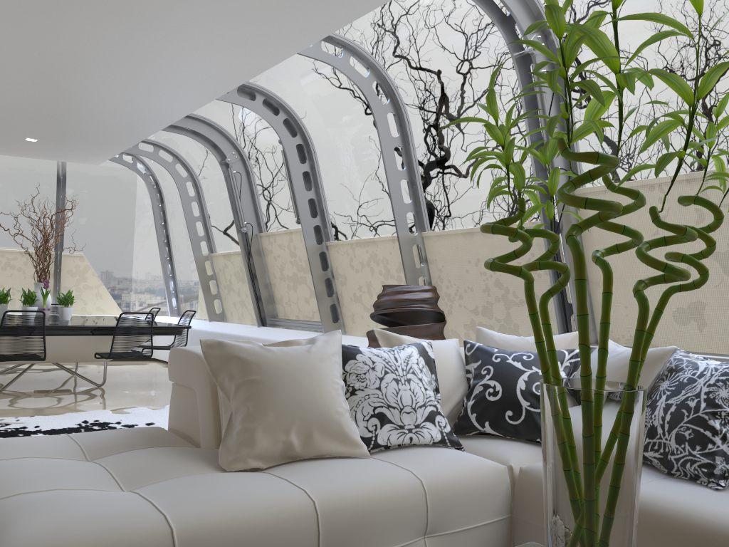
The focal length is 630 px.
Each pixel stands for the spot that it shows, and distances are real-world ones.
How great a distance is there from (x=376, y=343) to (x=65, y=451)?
2.52m

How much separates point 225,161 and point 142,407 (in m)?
3.23

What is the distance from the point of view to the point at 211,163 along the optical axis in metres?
8.68

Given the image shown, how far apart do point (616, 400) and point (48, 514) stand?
147 centimetres

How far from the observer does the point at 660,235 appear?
398 cm

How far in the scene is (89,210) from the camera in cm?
1018

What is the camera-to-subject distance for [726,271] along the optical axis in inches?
146

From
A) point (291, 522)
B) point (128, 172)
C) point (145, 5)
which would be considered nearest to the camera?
point (291, 522)

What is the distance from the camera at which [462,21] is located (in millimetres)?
4569

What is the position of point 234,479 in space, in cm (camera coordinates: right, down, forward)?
(-43, 68, 209)

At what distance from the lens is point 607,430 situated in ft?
3.80

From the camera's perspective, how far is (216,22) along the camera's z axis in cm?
417

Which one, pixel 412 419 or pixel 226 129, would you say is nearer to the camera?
pixel 412 419

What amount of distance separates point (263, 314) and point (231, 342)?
18.8ft

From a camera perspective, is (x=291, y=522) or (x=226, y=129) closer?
(x=291, y=522)

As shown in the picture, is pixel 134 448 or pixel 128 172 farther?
pixel 128 172

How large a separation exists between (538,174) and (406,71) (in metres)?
1.62

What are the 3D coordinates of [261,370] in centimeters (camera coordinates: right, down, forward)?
(-40, 37, 243)

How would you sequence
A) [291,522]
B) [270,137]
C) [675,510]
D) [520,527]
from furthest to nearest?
[270,137]
[520,527]
[675,510]
[291,522]

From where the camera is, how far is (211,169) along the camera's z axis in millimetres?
8763

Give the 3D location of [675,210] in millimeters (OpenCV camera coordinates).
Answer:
(1904, -386, 3868)

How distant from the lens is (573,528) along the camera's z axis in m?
1.18

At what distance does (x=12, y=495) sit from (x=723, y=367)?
8.13 feet
